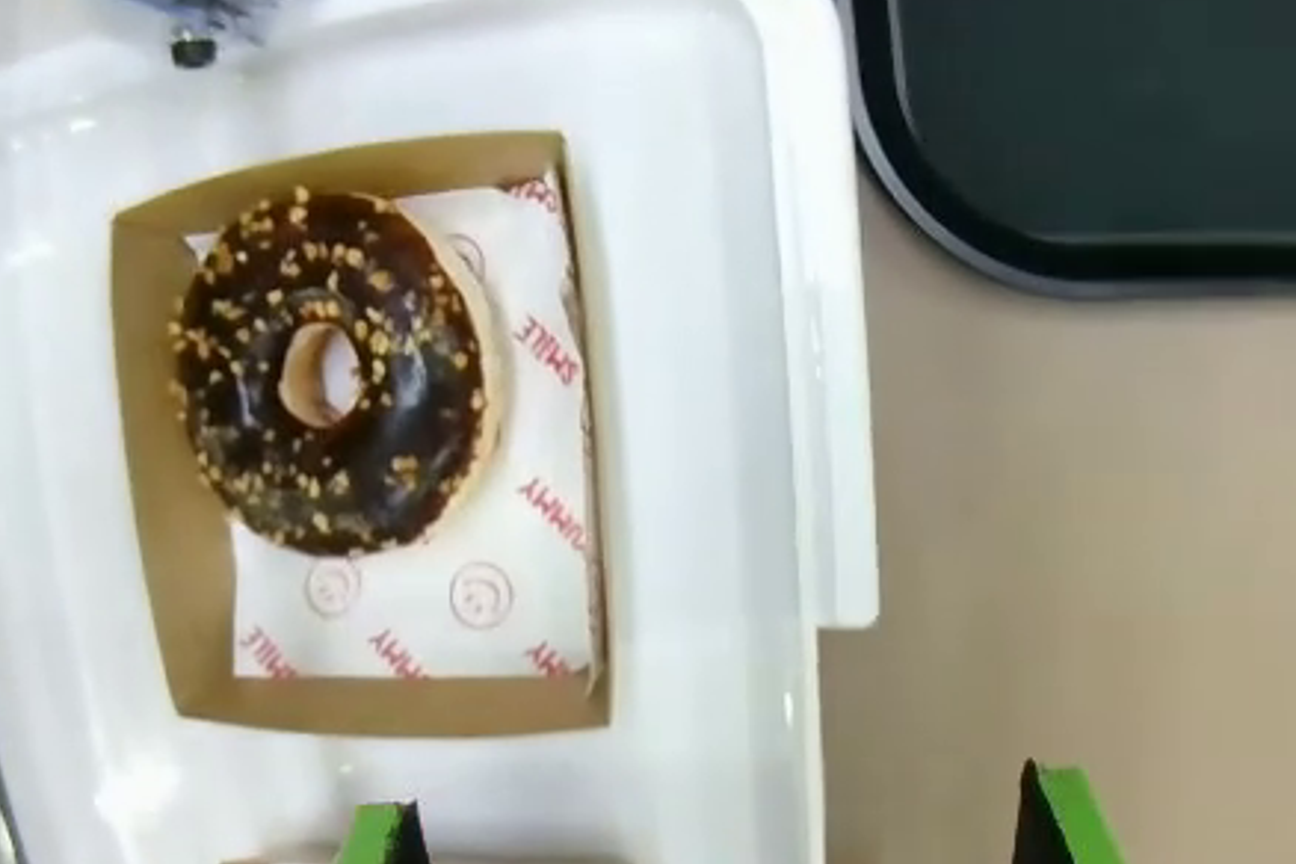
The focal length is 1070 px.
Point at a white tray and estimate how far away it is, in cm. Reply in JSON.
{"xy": [649, 28], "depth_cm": 26.1}
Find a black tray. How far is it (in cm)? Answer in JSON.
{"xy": [1202, 28], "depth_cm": 23.9}
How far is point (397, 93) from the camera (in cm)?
27.4
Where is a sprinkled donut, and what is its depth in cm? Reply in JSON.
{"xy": [347, 460], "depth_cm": 25.3}
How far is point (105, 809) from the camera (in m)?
0.33
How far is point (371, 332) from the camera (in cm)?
24.8
